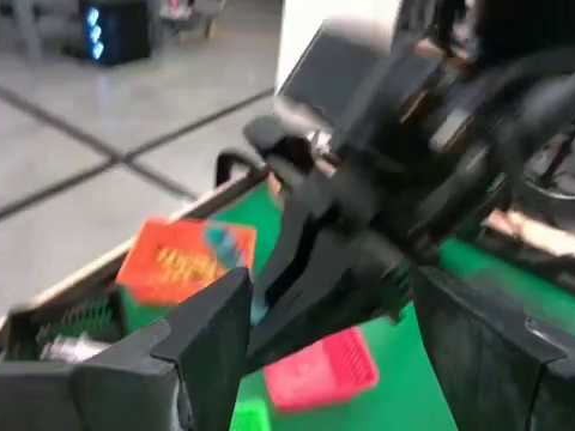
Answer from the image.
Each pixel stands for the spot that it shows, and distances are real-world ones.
Straight-line distance, the point at <347, 299> to the point at <488, 238>: 60.3 centimetres.
Straight-line distance, the point at <380, 401> to the point at <98, 172>: 193.9 centimetres.
Straight-line distance, the point at <213, 256> to the point at <237, 28>: 413.4 centimetres.
From where the picture was taken, the point at <213, 256> is about 56.7 centimetres away.
The distance from the camera to the point at <98, 172> minus the distance to the point at <347, 299> comes out to 182.9 centimetres.
Comparing the point at <380, 401> and the point at <488, 238>, the more distant object is the point at <488, 238>.
